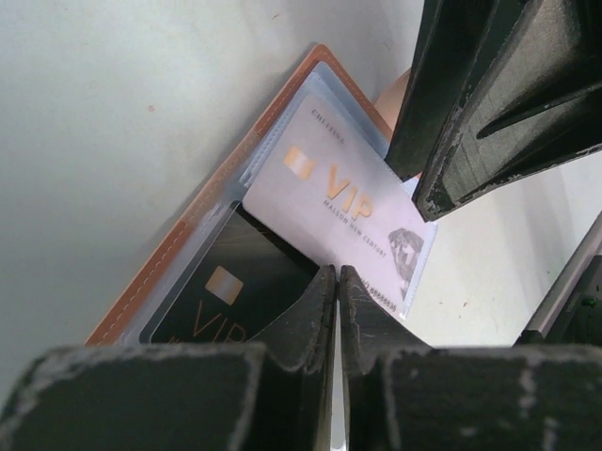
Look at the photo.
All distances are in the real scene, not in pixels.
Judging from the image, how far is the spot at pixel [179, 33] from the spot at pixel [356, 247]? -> Looks like 10.0 cm.
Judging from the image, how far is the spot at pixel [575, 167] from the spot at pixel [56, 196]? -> Looks like 43.1 cm.
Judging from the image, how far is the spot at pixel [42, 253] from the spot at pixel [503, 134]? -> Looks like 14.5 cm.
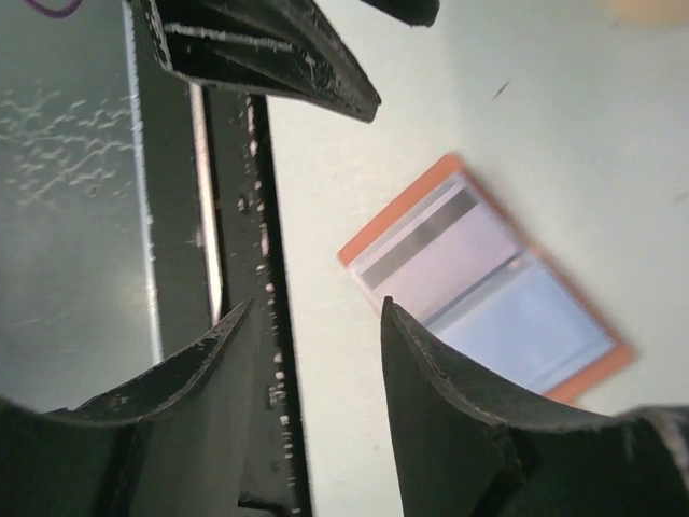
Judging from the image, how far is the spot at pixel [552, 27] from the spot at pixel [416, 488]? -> Looks like 28.2 cm.
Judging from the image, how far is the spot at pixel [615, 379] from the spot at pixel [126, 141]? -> Looks like 42.2 cm.
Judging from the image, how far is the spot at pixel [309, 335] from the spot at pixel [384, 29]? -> Looks like 22.4 cm.
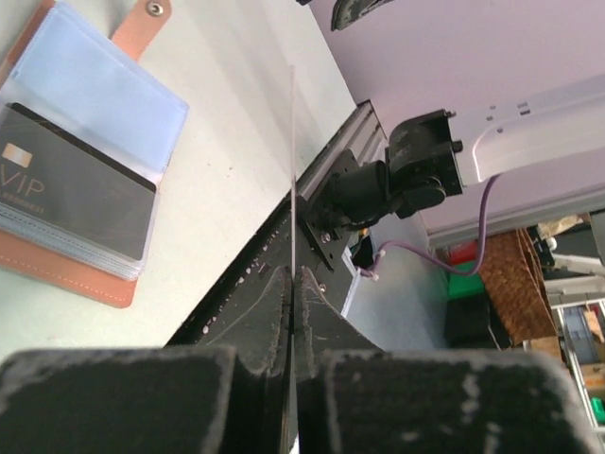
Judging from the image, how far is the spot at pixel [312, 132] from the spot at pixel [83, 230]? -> Looks like 33.9 cm.
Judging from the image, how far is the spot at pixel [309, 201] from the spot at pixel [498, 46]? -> Looks like 42.9 cm.
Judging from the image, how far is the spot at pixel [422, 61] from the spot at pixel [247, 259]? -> Looks like 51.2 cm.
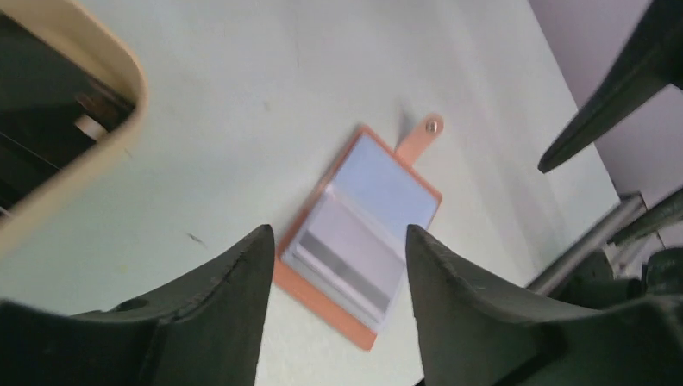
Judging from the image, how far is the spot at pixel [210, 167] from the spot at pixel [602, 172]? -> Looks like 58.3 cm.
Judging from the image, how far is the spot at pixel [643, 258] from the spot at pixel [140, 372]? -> Looks like 69.4 cm.
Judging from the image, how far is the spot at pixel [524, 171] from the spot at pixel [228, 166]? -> Looks like 36.0 cm.
